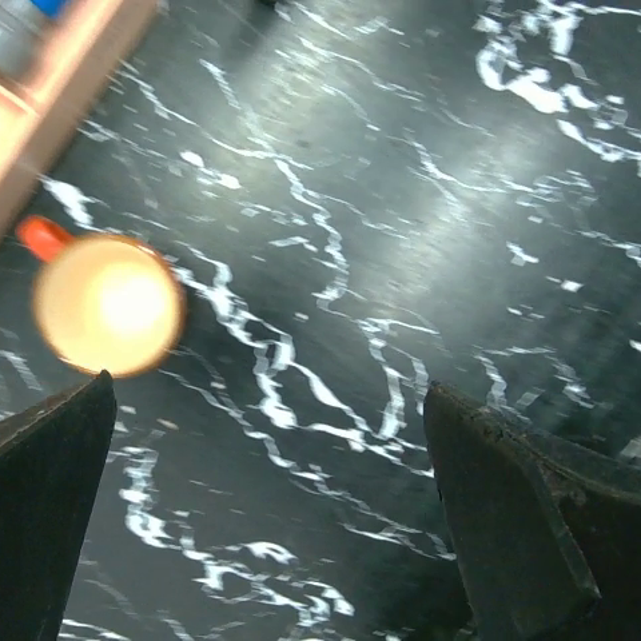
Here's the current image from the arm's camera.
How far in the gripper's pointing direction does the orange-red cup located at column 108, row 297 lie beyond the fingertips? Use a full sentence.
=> To be level with the orange-red cup located at column 108, row 297, the gripper must still advance 8.0 centimetres.
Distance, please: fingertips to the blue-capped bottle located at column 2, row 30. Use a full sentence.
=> Right now, the blue-capped bottle located at column 2, row 30 is 20.9 centimetres from the gripper tips.
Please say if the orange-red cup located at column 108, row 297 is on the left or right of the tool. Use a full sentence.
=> The orange-red cup located at column 108, row 297 lies to the gripper's left.
